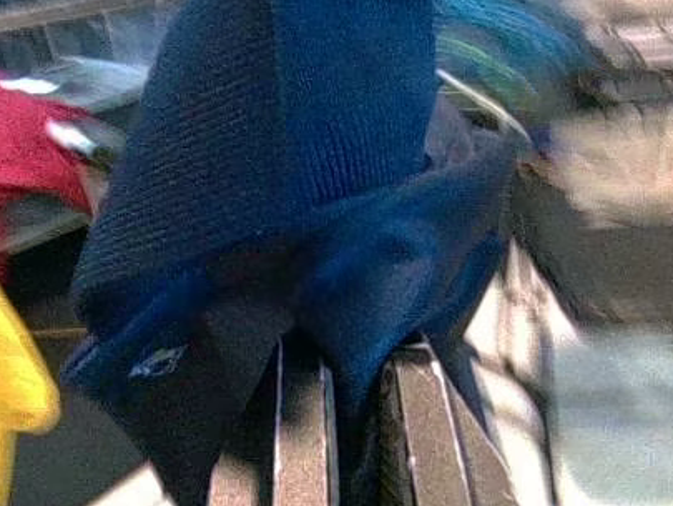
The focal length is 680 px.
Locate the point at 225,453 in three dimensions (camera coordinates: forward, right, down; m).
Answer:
(0.074, -0.012, 0.022)

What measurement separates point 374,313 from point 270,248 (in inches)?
0.68

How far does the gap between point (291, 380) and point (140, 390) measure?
0.147ft

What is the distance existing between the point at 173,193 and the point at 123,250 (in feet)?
0.043

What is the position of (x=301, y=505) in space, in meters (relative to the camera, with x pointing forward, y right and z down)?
(0.066, -0.004, 0.025)

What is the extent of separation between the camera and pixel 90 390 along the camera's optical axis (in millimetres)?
115

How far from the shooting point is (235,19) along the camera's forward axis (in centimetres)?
8.7

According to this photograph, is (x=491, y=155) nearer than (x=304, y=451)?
No

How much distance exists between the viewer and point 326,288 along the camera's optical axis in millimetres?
89

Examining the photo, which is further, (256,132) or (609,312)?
(609,312)

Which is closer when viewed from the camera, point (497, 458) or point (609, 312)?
point (497, 458)

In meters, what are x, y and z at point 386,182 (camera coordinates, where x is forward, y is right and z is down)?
(0.097, 0.007, -0.010)

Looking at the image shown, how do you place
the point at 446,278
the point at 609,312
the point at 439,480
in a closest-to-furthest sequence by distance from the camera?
the point at 439,480 → the point at 446,278 → the point at 609,312

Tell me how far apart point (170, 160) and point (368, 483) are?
49mm

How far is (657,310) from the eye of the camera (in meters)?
1.021

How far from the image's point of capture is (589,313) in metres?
1.047

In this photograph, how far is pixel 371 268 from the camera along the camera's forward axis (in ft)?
0.293

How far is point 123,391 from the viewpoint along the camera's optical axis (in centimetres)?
11.5

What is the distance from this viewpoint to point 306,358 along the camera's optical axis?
3.32 inches

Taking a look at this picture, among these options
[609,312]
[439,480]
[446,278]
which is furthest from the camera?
[609,312]

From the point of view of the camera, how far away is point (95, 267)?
0.102m
